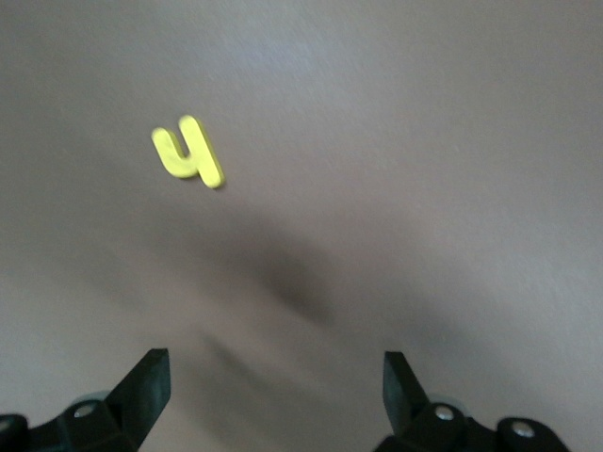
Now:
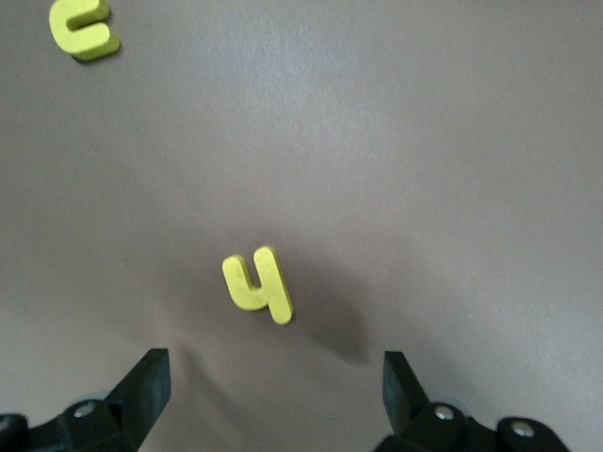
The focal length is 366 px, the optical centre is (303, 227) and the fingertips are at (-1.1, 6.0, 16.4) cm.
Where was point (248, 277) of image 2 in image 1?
[177, 146]
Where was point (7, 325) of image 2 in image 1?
out of view
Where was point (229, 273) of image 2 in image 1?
[159, 143]
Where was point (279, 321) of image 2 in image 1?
[210, 184]
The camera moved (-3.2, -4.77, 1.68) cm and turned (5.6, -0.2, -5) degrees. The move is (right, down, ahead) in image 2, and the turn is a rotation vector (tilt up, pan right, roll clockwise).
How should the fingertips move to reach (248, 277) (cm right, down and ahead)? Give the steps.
Match in image 1: (177, 146)
Lens distortion: small
Corrected for the turn = (177, 146) rotated by (-5.6, 0.2, 5) degrees = (187, 173)
Parallax in y = 173 − 277 = -104 px
Pixels from centre = 173 − 227 = -54 px
Depth = (focal length × move down − pixels from centre × move ahead) ÷ parallax = (366 × (-4.77) − (-54) × 1.68) ÷ (-104) = (-1745.82 − (-90.72)) ÷ (-104) = -1655.1 ÷ (-104) = 15.9 cm
Right of the camera = (x − centre x) × depth ÷ focal length = (248 − 303) × 15.9 ÷ 366 = -2.4 cm
Down from the camera = (y − centre y) × depth ÷ focal length = (277 − 227) × 15.9 ÷ 366 = 2.2 cm
From the fingertips = (right, down, depth) − fingertips = (-2.4, 2.2, 15.9) − (-1.1, 6.0, 16.4) = (-1.3, -3.8, -0.5) cm
If I closed now, would that point be between the fingertips? no
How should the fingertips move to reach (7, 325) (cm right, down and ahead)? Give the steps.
Match in image 1: out of view, so can't triangulate
Estimated depth ≈ 17.2 cm
Right of the camera ≈ -14.1 cm
Down from the camera ≈ 4.7 cm
From the fingertips = (right, down, depth) − fingertips = (-14.1, 4.7, 17.2) − (-1.1, 6.0, 16.4) = (-13.0, -1.3, 0.8) cm
If I closed now, would that point be between the fingertips? no
